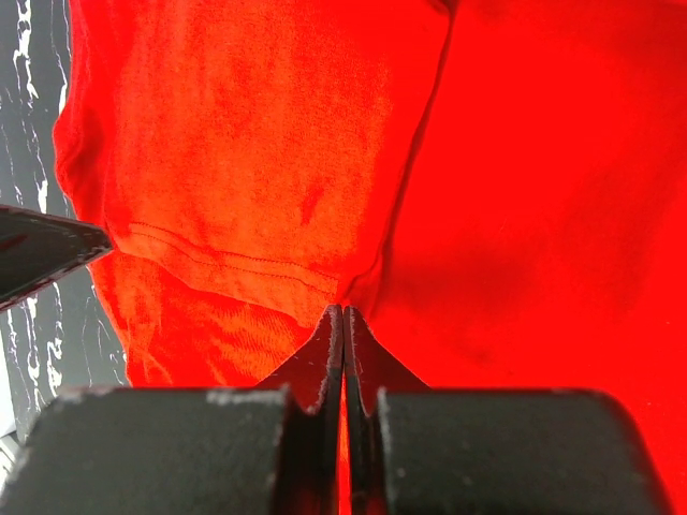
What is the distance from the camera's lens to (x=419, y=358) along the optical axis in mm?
151

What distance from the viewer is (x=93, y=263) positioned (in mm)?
250

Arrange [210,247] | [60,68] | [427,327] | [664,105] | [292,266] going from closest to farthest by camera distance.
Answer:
[664,105] < [427,327] < [292,266] < [210,247] < [60,68]

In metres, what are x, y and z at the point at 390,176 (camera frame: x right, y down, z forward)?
(0.014, -0.028, 0.140)

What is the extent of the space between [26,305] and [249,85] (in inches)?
12.35

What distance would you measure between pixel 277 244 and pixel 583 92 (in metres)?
0.117

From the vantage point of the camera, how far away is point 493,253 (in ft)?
0.421

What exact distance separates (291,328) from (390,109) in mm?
98

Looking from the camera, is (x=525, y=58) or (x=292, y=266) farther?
(x=292, y=266)

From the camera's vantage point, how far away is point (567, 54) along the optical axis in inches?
4.20

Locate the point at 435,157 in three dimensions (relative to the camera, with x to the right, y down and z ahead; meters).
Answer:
(0.027, -0.033, 0.131)

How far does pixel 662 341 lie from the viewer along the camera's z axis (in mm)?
109

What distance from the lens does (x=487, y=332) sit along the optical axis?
0.135 m

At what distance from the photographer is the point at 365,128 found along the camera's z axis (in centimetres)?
14.0

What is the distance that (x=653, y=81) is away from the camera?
99 millimetres

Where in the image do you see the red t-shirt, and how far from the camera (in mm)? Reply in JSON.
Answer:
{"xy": [246, 160], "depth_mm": 173}

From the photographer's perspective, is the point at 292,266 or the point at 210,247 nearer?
the point at 292,266

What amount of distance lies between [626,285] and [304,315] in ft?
0.372
